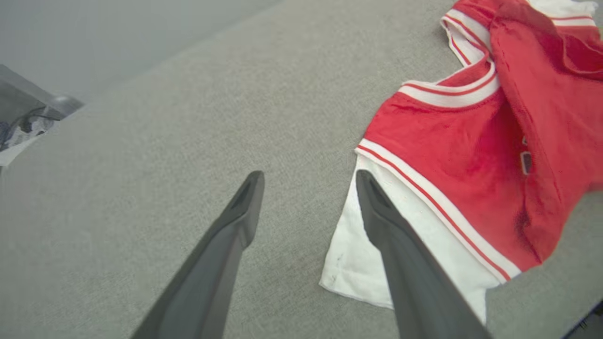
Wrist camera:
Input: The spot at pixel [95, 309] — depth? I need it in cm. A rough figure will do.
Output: 20 cm
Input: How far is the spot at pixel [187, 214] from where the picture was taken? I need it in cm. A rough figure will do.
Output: 22 cm
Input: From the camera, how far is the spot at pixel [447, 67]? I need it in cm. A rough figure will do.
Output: 25 cm
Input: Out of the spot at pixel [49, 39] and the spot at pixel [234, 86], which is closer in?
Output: the spot at pixel [234, 86]
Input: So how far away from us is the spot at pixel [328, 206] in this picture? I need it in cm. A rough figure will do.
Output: 21 cm
